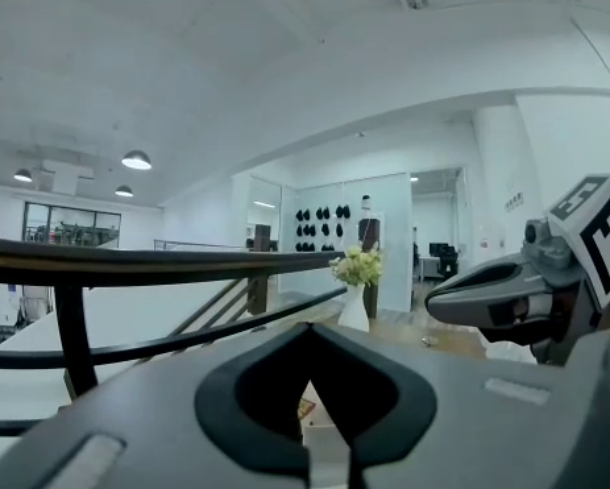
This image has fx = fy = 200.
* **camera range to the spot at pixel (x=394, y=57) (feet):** 4.1
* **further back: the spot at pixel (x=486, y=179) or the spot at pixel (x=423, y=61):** spot at pixel (x=486, y=179)
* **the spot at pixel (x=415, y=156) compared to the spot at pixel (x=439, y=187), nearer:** spot at pixel (x=415, y=156)
